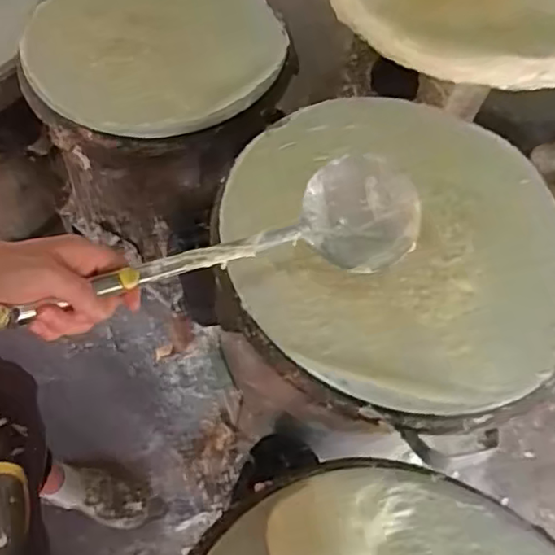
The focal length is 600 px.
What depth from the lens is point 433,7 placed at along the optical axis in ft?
2.87

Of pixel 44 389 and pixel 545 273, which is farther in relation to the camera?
pixel 44 389

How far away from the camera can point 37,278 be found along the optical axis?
397 millimetres

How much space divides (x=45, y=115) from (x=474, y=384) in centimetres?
61.3

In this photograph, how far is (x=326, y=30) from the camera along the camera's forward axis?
2.02 metres

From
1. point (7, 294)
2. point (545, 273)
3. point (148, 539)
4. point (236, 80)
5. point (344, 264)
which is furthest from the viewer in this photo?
point (148, 539)

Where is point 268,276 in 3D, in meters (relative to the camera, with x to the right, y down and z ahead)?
(-0.013, -0.004, 0.664)

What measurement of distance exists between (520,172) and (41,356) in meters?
1.10

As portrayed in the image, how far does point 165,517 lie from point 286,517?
850 millimetres

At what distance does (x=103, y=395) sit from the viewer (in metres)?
1.41

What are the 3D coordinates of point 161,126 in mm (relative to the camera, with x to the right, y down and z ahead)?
(-152, -199, 752)

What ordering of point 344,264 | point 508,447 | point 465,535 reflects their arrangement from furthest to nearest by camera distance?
1. point 508,447
2. point 465,535
3. point 344,264

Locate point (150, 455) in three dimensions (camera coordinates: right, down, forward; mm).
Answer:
(-285, 382, 1365)

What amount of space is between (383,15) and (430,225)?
351mm

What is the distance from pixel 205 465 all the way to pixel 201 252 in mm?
994

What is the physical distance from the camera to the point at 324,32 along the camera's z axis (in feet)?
6.61

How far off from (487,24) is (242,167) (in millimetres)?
429

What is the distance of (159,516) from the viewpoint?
1.32m

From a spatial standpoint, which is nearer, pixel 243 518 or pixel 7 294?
pixel 7 294

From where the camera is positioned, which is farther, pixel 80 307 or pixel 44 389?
pixel 44 389

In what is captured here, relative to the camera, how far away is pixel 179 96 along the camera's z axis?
77.8cm

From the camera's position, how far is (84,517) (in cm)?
129.6

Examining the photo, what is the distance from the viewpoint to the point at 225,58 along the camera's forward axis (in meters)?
0.82
